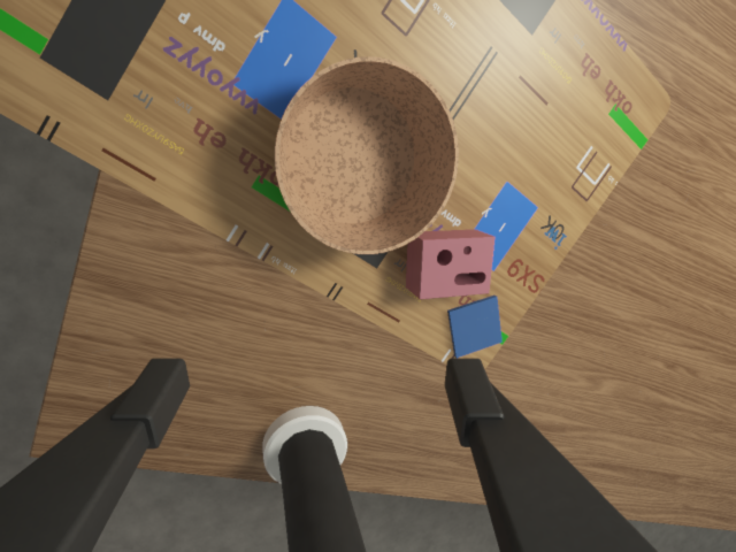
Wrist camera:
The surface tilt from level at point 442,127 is 84 deg.
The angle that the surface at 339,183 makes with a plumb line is 90 deg.
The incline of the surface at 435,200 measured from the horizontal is 84 deg.
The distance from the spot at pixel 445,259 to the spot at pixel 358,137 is 0.15 meters.
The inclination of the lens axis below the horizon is 67 deg.
